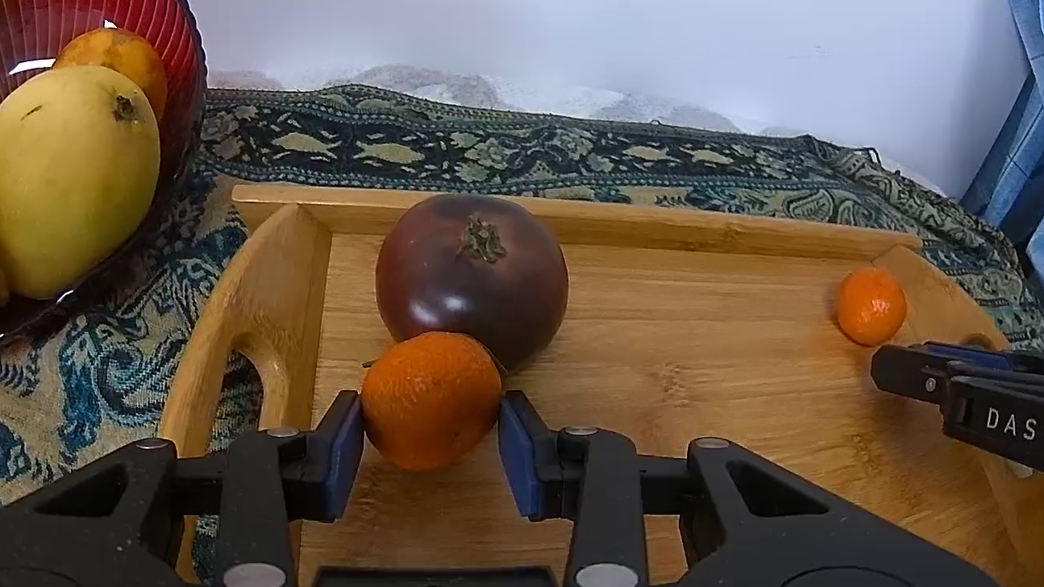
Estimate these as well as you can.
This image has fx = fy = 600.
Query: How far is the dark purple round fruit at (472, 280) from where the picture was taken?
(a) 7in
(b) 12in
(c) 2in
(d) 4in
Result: a
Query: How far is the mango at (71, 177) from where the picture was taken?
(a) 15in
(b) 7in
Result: b
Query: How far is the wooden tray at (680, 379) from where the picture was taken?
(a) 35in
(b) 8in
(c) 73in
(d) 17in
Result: b
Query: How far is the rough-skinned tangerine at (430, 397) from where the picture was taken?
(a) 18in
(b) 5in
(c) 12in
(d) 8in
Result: b
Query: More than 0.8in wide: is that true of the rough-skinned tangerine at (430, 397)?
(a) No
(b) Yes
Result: b
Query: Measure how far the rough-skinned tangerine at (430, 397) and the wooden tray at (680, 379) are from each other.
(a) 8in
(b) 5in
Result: b
